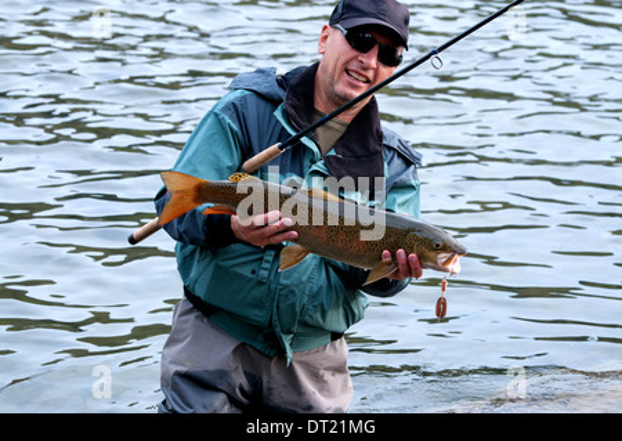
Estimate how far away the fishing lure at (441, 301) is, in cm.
440.6
